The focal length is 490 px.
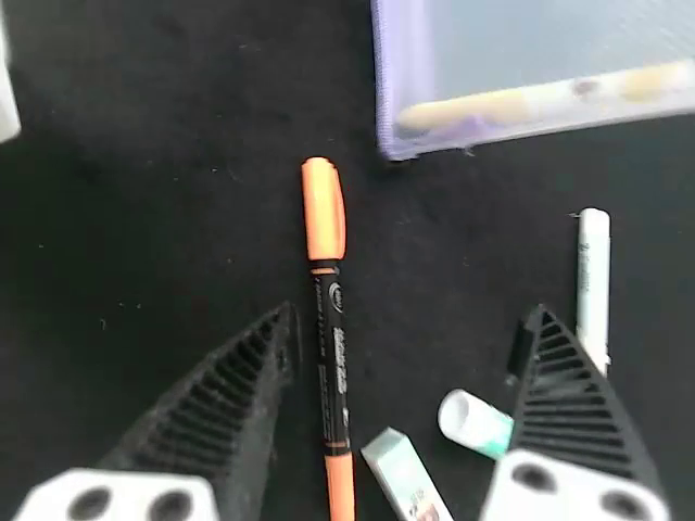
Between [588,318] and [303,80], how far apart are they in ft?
0.611

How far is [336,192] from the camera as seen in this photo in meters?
0.192

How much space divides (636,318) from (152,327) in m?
0.258

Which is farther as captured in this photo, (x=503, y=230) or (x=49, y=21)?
(x=503, y=230)

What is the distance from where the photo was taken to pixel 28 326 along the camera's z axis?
154mm

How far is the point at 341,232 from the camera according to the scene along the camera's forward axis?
193 mm

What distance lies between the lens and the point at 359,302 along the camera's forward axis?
0.680 feet

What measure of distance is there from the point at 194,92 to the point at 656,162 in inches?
11.15

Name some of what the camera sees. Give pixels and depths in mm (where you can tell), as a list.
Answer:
- orange marker (326, 316): 185 mm
- pouch (521, 54)

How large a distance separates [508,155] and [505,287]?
0.228 feet

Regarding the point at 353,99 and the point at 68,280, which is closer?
the point at 68,280

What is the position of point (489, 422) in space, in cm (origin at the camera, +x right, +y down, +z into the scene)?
(6.3, 7.2, 21.2)

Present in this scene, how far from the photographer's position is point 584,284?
26.1 centimetres

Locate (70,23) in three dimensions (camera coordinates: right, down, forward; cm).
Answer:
(-9.6, -8.2, 17.4)

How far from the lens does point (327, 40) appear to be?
22.2 cm

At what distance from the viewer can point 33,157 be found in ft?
0.533

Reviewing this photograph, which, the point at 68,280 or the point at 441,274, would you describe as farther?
the point at 441,274

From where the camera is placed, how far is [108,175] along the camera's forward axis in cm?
17.2
